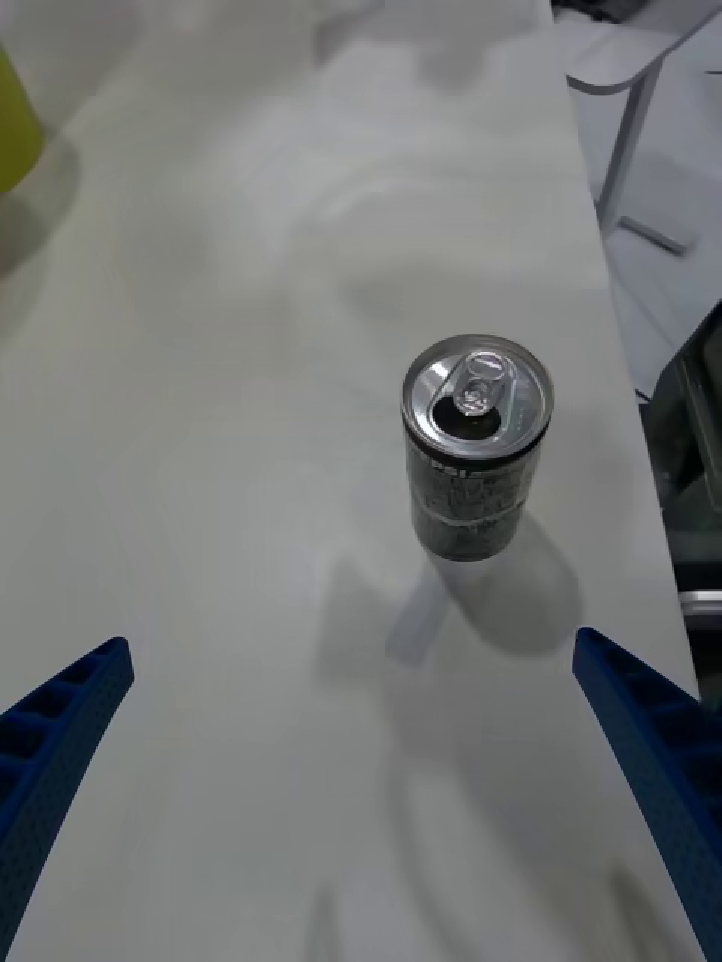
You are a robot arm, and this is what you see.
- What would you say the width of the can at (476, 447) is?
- about 4.6 centimetres
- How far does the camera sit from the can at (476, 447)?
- about 19.7 centimetres
